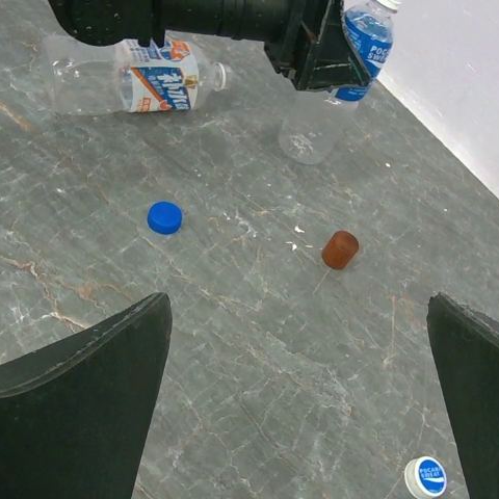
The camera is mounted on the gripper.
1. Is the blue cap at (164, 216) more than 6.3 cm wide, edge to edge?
No.
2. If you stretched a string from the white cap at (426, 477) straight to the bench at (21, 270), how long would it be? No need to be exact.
Around 35 cm.
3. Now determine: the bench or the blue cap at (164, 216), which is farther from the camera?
It would be the blue cap.
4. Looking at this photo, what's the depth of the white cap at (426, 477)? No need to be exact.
The camera is 35 cm from the white cap at (426, 477).
